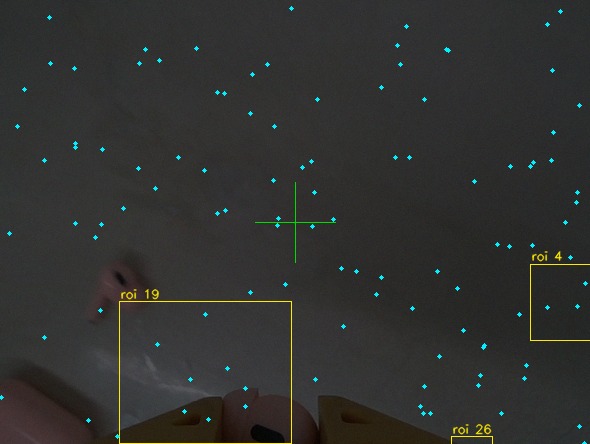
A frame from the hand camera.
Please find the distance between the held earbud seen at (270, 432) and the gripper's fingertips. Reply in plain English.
Looks like 1.2 centimeters.

